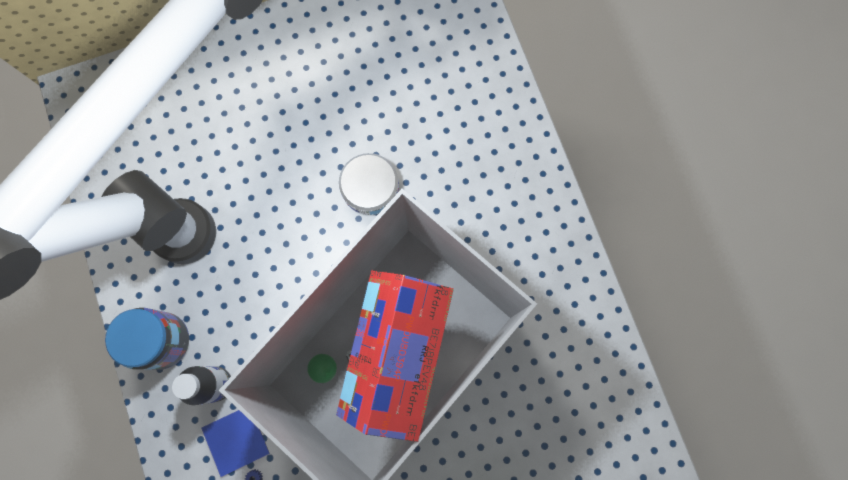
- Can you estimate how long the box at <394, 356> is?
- roughly 6.6 in
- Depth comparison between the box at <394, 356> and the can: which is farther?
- the can
